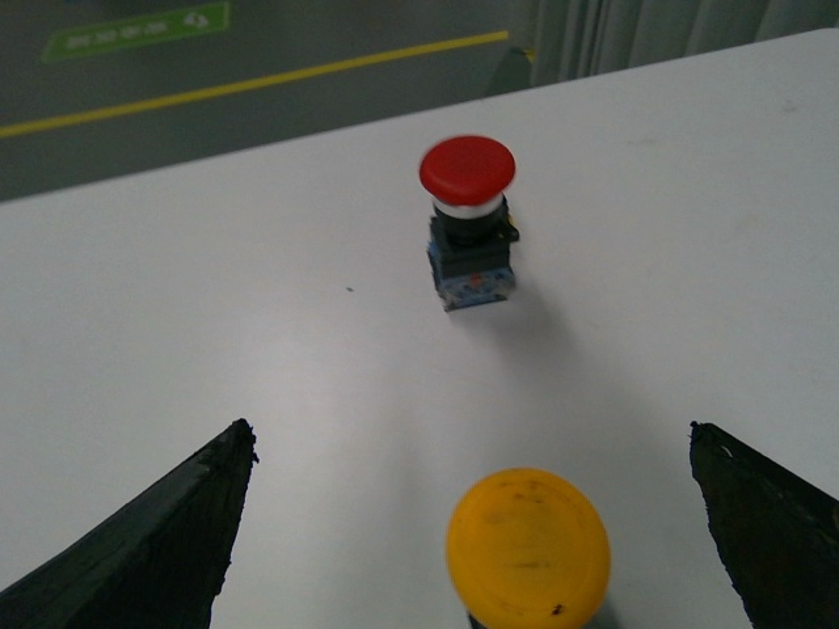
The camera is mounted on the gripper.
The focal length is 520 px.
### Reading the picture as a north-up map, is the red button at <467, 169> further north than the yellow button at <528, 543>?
yes

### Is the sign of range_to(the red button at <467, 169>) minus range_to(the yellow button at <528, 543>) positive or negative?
positive

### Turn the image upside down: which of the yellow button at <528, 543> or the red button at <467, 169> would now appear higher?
the yellow button

